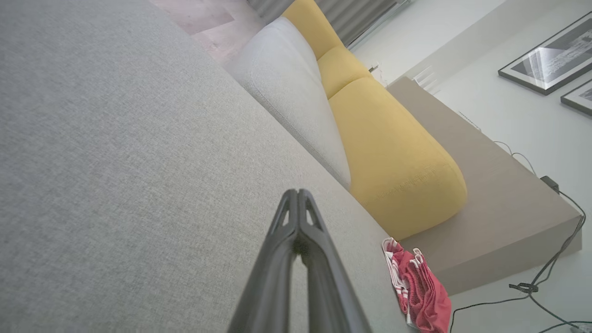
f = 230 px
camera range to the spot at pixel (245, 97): 42.2cm.
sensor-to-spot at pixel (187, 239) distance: 18.8cm.
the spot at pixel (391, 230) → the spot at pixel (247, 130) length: 73.7cm.
